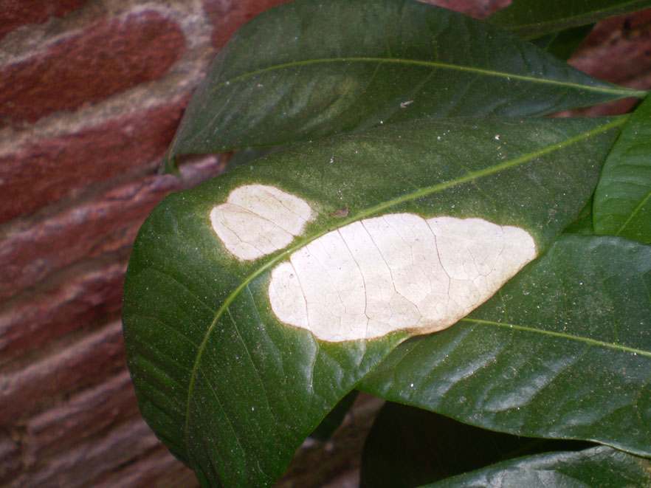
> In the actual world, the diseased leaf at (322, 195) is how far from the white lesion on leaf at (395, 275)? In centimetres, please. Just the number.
2.5
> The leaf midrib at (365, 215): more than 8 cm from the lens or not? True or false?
True
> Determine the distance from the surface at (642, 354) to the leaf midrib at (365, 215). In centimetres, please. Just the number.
7.3
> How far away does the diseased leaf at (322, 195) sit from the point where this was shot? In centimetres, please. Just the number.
17.3
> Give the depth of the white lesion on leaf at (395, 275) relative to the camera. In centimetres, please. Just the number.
17.0
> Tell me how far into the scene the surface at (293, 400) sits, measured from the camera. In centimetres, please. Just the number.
16.6
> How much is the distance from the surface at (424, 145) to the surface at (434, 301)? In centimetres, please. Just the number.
4.1
